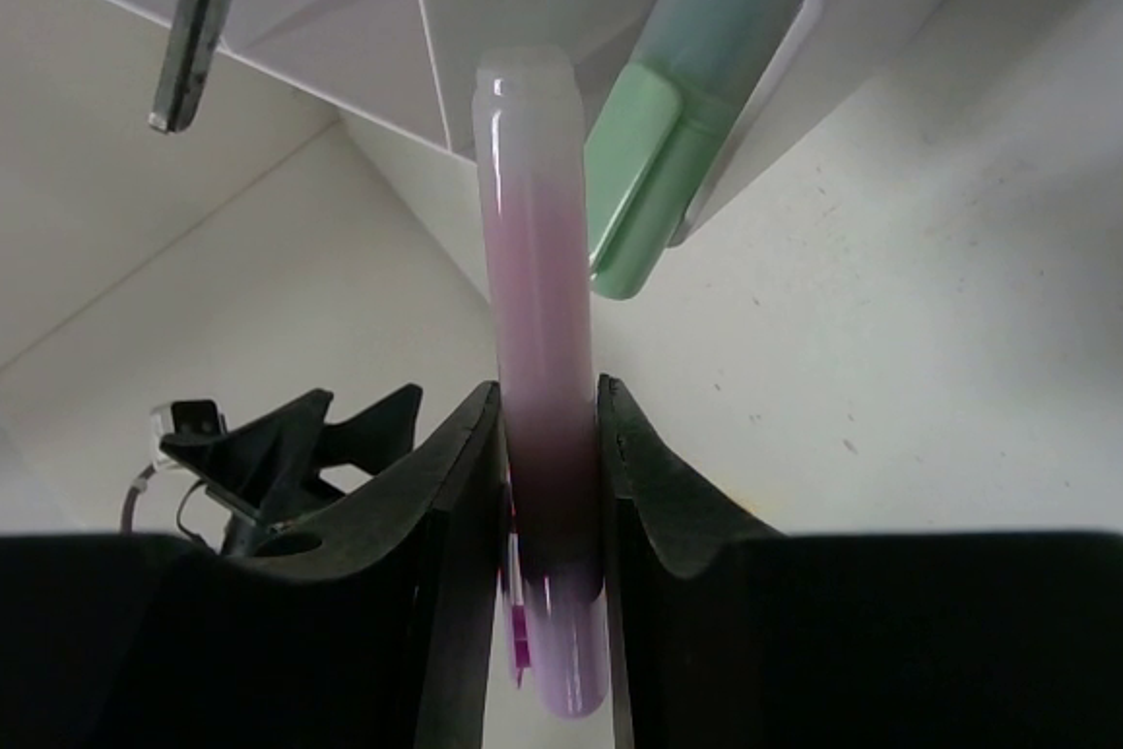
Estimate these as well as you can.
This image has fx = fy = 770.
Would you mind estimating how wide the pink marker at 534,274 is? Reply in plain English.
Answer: About 0.014 metres across.
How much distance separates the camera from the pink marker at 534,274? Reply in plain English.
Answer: Around 0.103 metres.
